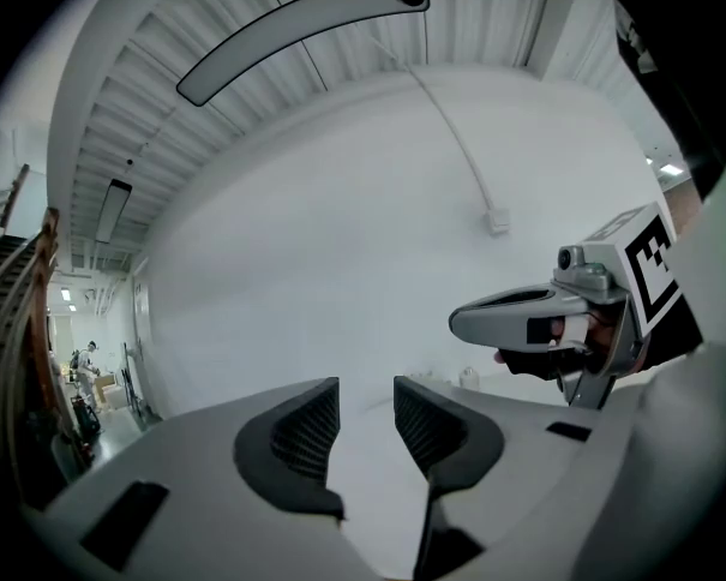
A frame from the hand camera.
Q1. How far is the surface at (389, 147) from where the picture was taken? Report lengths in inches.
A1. 27.9 in.

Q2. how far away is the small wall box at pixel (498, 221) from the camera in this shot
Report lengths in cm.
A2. 55.4 cm.

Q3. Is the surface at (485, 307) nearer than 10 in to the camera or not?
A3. Yes.

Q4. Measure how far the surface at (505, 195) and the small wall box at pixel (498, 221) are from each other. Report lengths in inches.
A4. 6.5 in.

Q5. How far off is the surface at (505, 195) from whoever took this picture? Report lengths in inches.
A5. 22.9 in.

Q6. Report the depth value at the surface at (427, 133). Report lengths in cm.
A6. 66.3 cm.

